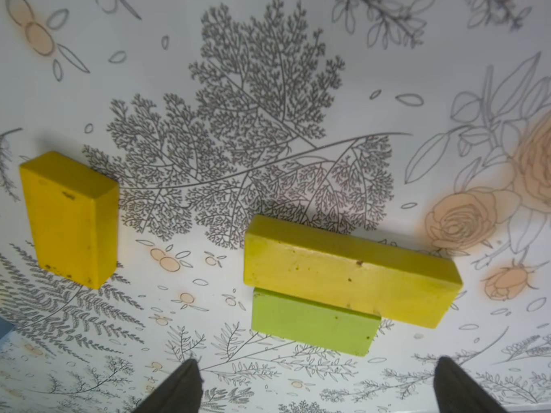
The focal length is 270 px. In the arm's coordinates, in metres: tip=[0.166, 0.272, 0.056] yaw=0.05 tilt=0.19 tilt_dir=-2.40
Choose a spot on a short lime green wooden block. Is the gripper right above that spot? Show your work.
Short lime green wooden block: pixel (290, 317)
Spot straight below the gripper: (326, 298)
Gap right in the image ≈ -0.017 m
Gap up in the image ≈ -0.015 m
Image right, in the arm's axes = (cos(yaw), sin(yaw)) = (cos(0.05), sin(0.05)) = (0.999, 0.050)
Image up, in the arm's axes = (-sin(yaw), cos(yaw)) = (-0.050, 0.999)
Move = gap right × image right + gap up × image up = -0.017 × (0.999, 0.050) + (-0.015) × (-0.050, 0.999) = (-0.016, -0.016) m
Target = tip + move = (0.166, 0.272) + (-0.016, -0.016) = (0.150, 0.256) m
Length of the move = √((-0.016)² + (-0.016)²) = 0.023 m
Lined up (within 0.02 m)? 0.023 ≥ 0.02, so no
